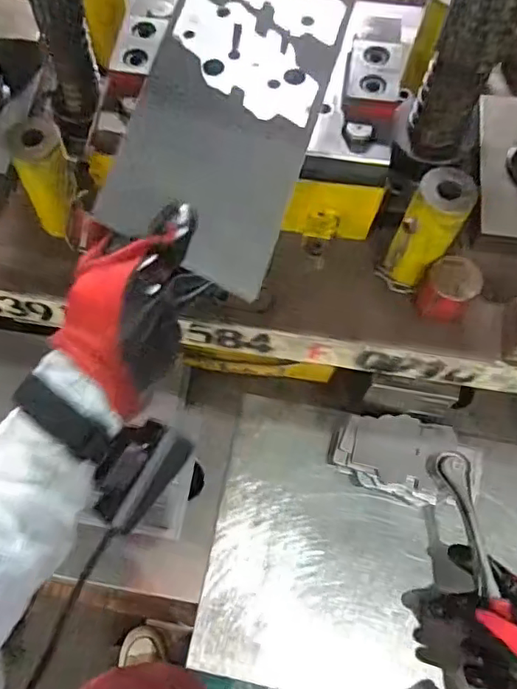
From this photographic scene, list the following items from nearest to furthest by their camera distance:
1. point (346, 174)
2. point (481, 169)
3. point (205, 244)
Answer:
point (205, 244), point (346, 174), point (481, 169)

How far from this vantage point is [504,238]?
0.51 m

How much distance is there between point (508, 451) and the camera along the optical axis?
57.9 centimetres

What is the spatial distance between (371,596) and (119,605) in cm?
83.1

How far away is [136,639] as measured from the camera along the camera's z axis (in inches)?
46.01

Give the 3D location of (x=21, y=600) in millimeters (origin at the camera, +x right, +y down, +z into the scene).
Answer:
(-138, 149, 315)

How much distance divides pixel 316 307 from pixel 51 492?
0.26 metres

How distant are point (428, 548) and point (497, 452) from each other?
12.0 cm

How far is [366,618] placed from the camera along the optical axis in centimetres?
50.8

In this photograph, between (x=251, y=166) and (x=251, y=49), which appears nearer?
(x=251, y=166)

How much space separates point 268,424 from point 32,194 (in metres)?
0.30

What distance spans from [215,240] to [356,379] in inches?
10.16

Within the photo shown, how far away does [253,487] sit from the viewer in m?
0.55

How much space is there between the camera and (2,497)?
0.29 m

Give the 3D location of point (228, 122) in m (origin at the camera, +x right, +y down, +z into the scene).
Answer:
(-0.021, -0.147, 0.401)

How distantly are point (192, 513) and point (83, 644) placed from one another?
774 mm

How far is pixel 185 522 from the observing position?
0.53m

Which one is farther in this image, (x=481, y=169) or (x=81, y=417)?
(x=481, y=169)

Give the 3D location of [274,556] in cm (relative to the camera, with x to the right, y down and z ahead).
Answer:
(1.5, 19.7, 52.6)

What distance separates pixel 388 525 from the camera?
1.771 feet

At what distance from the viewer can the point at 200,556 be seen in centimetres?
52.3

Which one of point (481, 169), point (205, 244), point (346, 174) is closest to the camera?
point (205, 244)

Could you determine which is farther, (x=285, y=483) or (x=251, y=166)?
(x=285, y=483)
